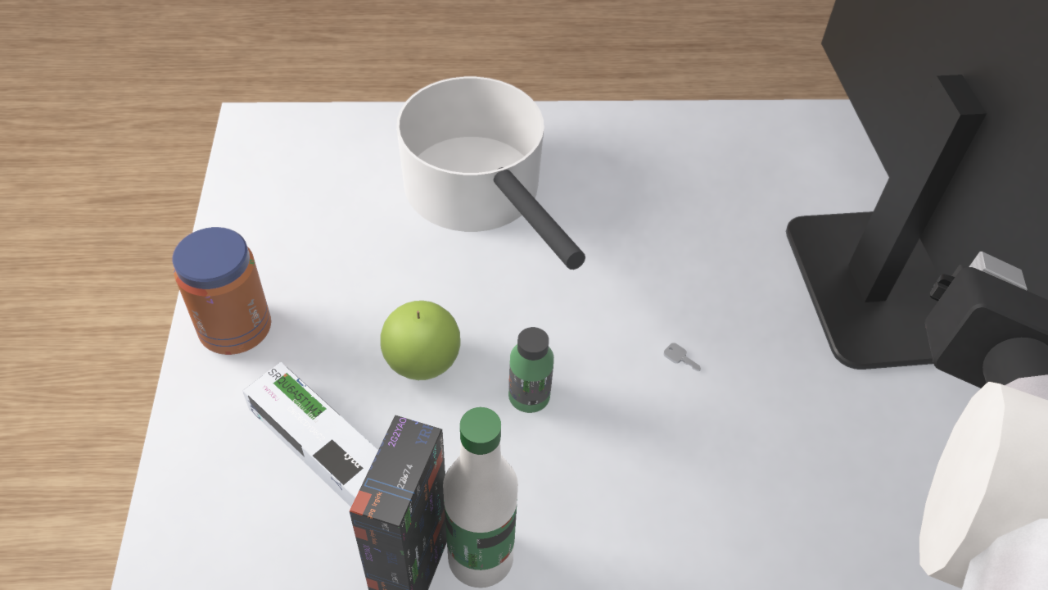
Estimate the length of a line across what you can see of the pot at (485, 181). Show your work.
Real size ≈ 15.9 cm
Endpoints: (411, 204), (539, 165)
Apparent size = sqrt((539 - 411)^2 + (204 - 165)^2) = 134 px
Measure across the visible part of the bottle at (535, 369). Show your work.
Real size ≈ 4.2 cm
Endpoints: (509, 368), (552, 371)
Apparent size = sqrt((552 - 509)^2 + (371 - 368)^2) = 43 px
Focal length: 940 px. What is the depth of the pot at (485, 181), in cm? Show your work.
Depth = focal length * real size / apparent size = 940 * 15.9 / 134 = 111.5 cm
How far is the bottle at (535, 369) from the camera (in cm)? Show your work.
Depth = focal length * real size / apparent size = 940 * 4.2 / 43 = 91.8 cm
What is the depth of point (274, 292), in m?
1.04
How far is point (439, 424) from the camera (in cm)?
94.4
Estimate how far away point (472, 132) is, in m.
1.20
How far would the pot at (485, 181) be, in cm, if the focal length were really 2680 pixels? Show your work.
Depth = focal length * real size / apparent size = 2680 * 15.9 / 134 = 318.0 cm
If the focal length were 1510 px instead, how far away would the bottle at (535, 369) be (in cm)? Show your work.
Depth = focal length * real size / apparent size = 1510 * 4.2 / 43 = 147.5 cm
